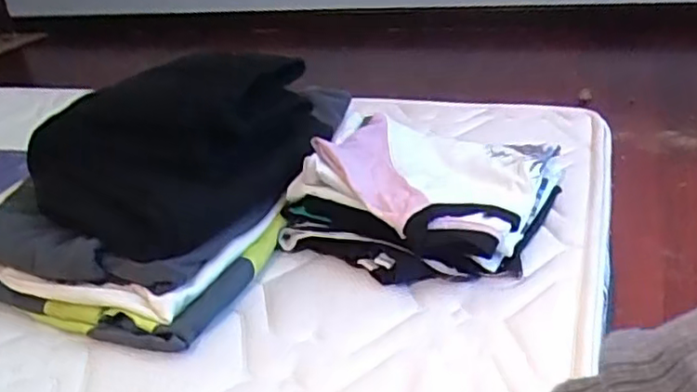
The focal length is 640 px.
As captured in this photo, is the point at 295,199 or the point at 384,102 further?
the point at 384,102

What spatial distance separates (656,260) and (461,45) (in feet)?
5.12

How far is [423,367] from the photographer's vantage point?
1.792 ft

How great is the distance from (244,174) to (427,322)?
0.832ft

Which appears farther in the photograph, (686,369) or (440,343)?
(440,343)

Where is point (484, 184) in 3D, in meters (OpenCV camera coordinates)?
(0.148, -0.013, 0.695)

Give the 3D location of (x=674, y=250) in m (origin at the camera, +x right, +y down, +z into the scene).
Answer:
(0.677, 0.113, 1.331)

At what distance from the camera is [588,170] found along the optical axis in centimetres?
80.4

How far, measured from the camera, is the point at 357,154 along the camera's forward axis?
750mm

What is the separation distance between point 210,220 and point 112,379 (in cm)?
17.9

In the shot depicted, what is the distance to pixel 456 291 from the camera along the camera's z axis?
62.0 centimetres

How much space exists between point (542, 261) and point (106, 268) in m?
0.42

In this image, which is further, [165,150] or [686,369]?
[165,150]

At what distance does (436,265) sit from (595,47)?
210.8 centimetres

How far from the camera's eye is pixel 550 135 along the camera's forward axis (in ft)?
3.04

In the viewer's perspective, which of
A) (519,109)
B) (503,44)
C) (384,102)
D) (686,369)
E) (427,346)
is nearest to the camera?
(686,369)

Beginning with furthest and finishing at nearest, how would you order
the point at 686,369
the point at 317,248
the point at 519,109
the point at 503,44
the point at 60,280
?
the point at 503,44, the point at 519,109, the point at 317,248, the point at 60,280, the point at 686,369

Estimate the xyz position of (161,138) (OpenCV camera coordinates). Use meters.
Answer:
(-0.186, -0.057, 0.638)

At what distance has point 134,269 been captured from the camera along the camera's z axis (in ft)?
1.98

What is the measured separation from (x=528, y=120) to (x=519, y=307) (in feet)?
1.43

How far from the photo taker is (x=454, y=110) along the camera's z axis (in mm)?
1020

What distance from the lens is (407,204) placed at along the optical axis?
2.105 feet

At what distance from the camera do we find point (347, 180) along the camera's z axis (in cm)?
66.9
